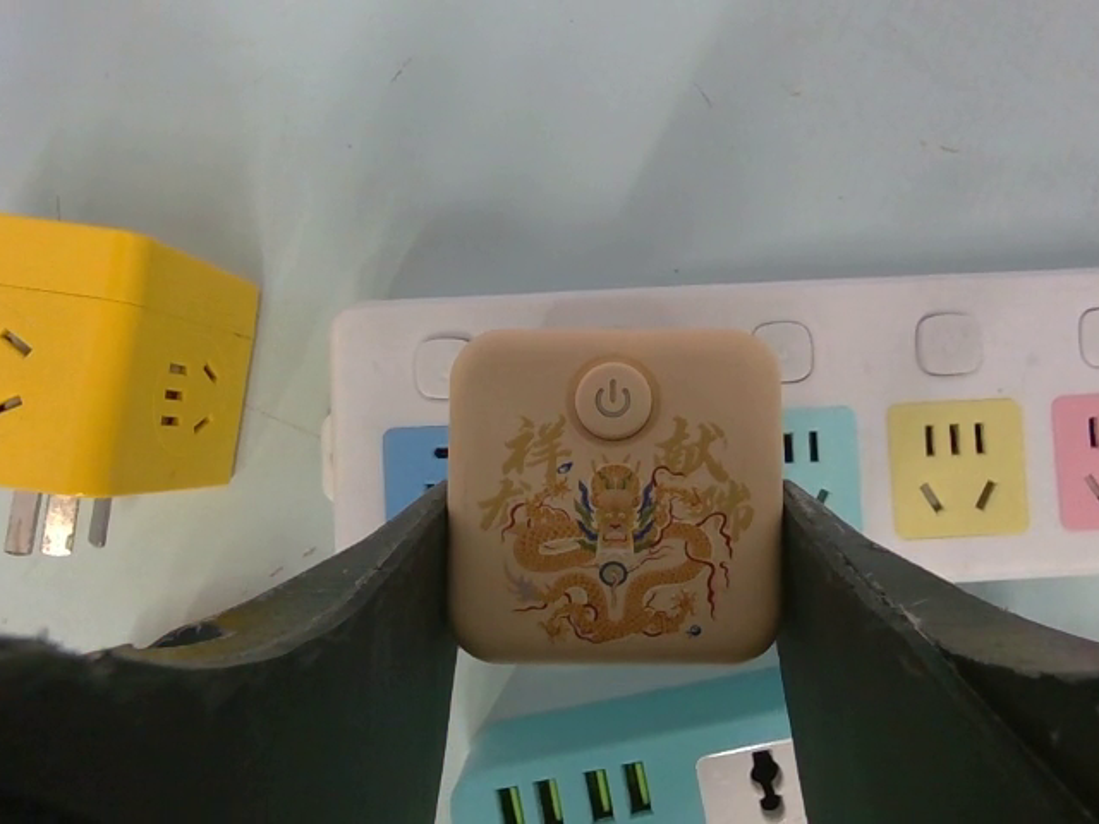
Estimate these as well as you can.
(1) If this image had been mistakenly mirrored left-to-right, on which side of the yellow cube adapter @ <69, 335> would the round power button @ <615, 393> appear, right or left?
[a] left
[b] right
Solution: a
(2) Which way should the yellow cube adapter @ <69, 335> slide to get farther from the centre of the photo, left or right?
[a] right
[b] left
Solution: b
